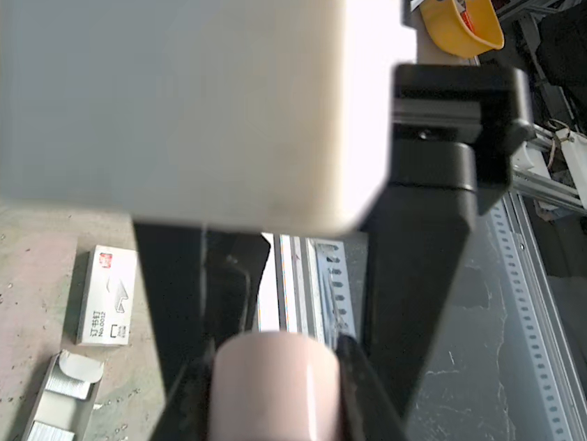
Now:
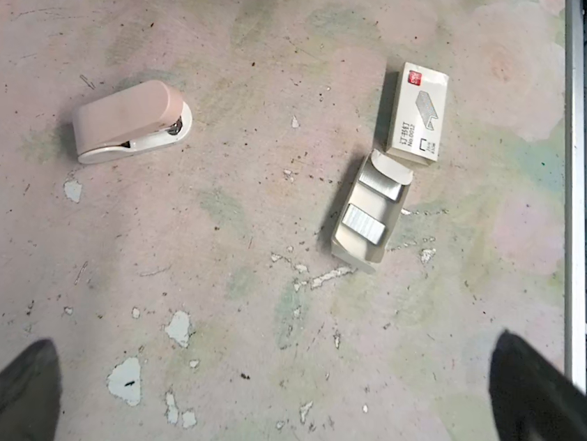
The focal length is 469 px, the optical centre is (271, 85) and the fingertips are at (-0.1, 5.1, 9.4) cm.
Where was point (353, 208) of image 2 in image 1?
[38, 426]
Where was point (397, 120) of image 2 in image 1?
[88, 310]
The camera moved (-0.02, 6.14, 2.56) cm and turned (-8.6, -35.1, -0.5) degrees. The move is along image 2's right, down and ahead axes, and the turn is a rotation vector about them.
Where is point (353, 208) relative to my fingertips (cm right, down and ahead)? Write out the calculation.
In image 1: (38, 426)
Lens distortion: small, but non-square pixels can throw off triangulation
Estimated depth ≈ 28.1 cm
Right of the camera ≈ 4.9 cm
Down from the camera ≈ 6.9 cm
Offset = (right, down, depth) - fingertips = (4.9, 6.9, 28.1) - (-0.1, 5.1, 9.4) = (5.0, 1.8, 18.7) cm
Would closing now pinch that exact spot? no
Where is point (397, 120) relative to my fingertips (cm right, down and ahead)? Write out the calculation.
In image 1: (88, 310)
Lens distortion: small, but non-square pixels can throw off triangulation
Estimated depth ≈ 28.9 cm
Right of the camera ≈ 7.8 cm
Down from the camera ≈ 2.0 cm
Offset = (right, down, depth) - fingertips = (7.8, 2.0, 28.9) - (-0.1, 5.1, 9.4) = (7.9, -3.1, 19.5) cm
Would closing now pinch that exact spot? no
